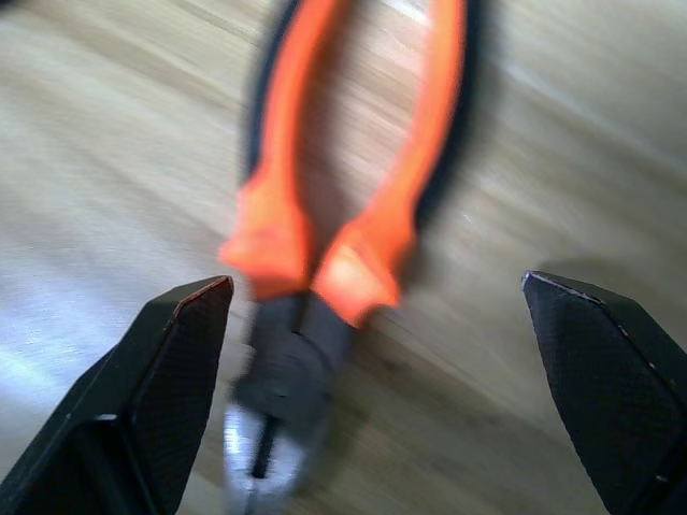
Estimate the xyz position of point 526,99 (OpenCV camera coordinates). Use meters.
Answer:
(0.047, -0.041, 0.109)

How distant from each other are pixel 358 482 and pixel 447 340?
0.04 meters

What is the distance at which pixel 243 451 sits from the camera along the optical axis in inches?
3.69

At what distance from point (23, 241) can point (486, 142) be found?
0.13 metres

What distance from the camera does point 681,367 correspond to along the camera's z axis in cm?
6.2

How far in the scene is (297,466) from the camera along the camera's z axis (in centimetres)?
9.4

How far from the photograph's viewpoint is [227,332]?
10.7 centimetres

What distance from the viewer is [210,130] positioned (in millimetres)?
116

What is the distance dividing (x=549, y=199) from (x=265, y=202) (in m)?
0.07

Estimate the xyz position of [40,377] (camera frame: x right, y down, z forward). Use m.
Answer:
(-0.082, 0.033, 0.112)

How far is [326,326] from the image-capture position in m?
0.10

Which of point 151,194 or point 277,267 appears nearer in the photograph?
point 277,267

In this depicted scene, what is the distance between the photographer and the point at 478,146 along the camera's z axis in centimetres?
10.8

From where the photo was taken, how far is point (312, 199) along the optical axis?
0.11 meters

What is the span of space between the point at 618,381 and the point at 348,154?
0.248ft

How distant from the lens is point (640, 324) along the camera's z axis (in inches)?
2.74

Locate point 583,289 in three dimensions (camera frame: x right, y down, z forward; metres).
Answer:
(0.046, 0.006, 0.081)

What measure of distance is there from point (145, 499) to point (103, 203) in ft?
0.27

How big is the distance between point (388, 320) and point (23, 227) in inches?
4.09
